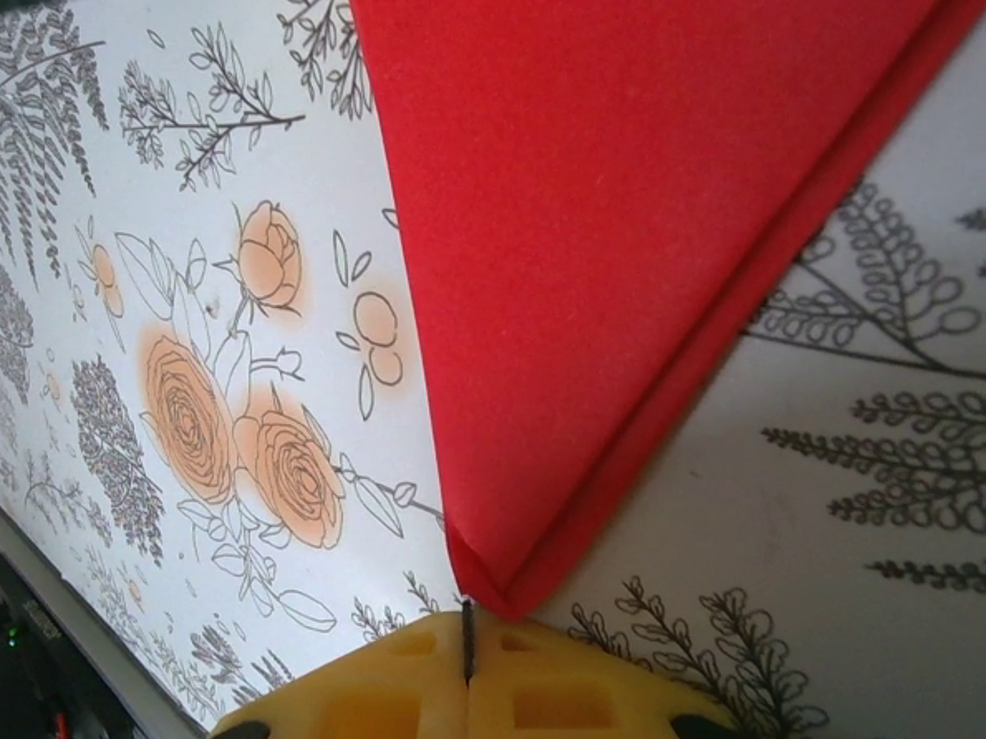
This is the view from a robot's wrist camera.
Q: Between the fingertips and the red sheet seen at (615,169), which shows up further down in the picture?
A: the fingertips
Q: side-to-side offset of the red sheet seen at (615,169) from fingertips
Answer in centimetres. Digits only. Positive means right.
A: 1.3
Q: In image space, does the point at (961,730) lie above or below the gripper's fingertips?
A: below
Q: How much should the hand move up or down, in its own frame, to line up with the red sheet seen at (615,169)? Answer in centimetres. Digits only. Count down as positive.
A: -6.6
